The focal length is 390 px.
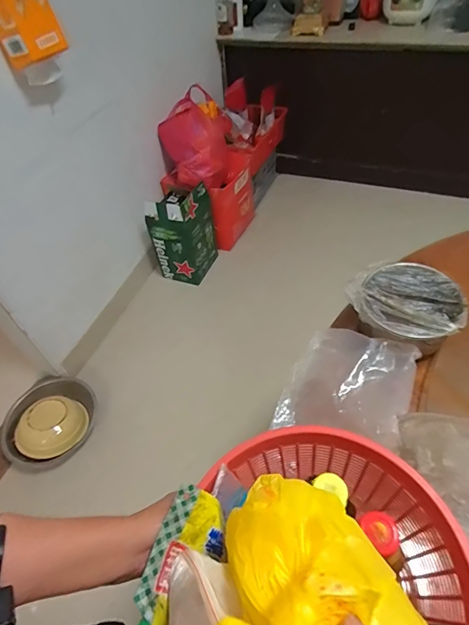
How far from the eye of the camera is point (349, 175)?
2.225 metres

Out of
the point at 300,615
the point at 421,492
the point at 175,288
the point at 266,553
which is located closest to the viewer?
the point at 300,615

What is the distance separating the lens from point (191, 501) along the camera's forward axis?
0.399 metres

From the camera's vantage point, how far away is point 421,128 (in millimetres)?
1940

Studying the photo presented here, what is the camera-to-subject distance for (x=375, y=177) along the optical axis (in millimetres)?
2191

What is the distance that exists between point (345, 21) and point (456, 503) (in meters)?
2.200

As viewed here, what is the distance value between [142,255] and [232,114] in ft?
2.781

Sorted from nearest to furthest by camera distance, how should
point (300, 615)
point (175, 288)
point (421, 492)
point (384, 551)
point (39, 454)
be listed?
point (300, 615) → point (384, 551) → point (421, 492) → point (39, 454) → point (175, 288)

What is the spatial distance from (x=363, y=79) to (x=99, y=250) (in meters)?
1.514

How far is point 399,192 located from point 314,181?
47.0 centimetres

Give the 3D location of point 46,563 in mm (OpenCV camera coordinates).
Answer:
(-166, 221, 336)

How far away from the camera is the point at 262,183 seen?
220.9 cm

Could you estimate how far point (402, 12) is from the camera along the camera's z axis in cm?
174.0

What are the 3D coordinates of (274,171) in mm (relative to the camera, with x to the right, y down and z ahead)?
(229, -807, 2213)

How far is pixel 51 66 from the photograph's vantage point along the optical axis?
3.282 ft

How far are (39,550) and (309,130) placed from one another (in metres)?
2.184

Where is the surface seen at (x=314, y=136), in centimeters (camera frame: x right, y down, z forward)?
(43.2, -95.3, 209.5)

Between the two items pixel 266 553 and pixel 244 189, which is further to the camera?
pixel 244 189

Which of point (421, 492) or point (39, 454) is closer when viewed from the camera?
point (421, 492)

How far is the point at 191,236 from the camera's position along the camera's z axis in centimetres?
160.3

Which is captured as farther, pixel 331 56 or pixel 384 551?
pixel 331 56

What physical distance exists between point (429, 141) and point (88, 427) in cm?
204.1

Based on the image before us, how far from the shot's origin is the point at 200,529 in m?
0.397
